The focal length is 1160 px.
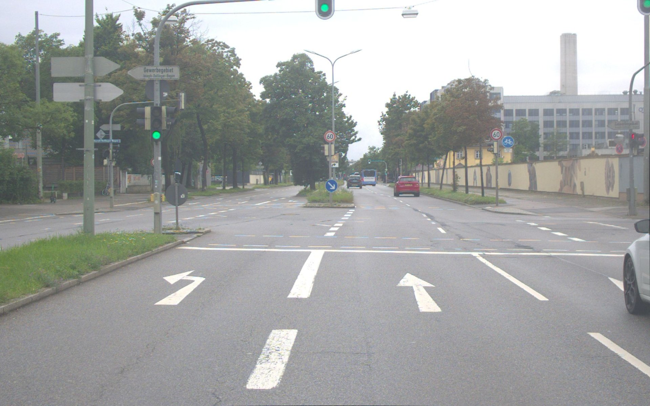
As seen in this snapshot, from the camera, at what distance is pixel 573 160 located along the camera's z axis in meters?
71.8

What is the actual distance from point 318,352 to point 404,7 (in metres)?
41.9

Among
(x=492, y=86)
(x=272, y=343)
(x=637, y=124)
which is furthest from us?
(x=492, y=86)

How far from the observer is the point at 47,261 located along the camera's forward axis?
622 inches

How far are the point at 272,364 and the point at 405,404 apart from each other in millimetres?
1795

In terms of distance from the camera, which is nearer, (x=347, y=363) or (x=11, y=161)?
(x=347, y=363)

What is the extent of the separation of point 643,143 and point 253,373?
125 ft

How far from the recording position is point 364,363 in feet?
30.8

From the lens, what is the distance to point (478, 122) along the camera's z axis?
62.4 meters

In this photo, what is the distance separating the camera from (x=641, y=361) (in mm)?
9669

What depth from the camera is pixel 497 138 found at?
70218 mm

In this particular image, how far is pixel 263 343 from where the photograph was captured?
1040cm

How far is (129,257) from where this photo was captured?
18.9 meters

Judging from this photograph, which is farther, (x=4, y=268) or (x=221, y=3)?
(x=221, y=3)

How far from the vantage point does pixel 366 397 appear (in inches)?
319

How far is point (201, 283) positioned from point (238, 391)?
805cm

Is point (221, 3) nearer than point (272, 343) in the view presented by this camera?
No

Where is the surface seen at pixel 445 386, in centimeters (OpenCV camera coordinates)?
(88, 135, 838)

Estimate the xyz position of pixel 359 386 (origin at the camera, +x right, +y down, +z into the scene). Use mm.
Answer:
(271, 1365, 8508)

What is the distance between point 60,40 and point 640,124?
45.8 meters

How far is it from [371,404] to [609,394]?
1744 millimetres

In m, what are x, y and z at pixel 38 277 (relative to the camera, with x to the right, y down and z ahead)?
(-3.49, 0.96, 14.23)

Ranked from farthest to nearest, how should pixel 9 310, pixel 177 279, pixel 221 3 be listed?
pixel 221 3
pixel 177 279
pixel 9 310
